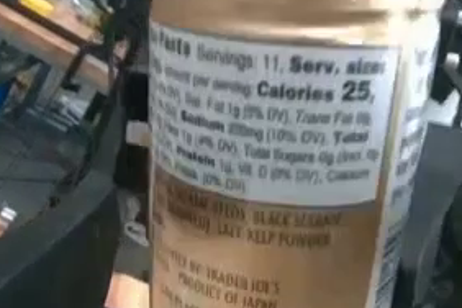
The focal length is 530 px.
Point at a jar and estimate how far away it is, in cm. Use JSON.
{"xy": [277, 113], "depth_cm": 8.9}
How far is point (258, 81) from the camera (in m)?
0.086
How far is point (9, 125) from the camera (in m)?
2.664
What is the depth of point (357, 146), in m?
0.092
